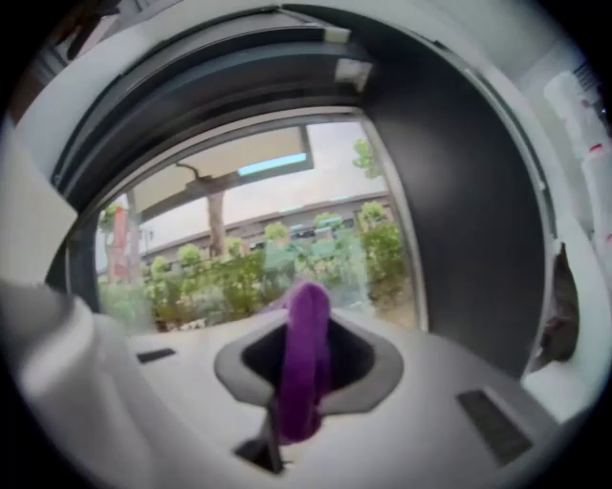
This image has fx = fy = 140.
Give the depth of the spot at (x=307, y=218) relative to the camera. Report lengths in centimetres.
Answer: ~15.9 cm
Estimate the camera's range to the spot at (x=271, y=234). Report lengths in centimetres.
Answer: ~15.8 cm
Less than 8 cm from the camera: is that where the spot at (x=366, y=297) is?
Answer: no
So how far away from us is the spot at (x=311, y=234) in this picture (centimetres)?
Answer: ~15.8 cm
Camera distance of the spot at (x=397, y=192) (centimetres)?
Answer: ~14.4 cm
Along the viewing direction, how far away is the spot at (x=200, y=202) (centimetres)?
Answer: ~15.6 cm
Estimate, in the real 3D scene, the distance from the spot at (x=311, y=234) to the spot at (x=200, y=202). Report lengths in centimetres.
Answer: ~14.8 cm
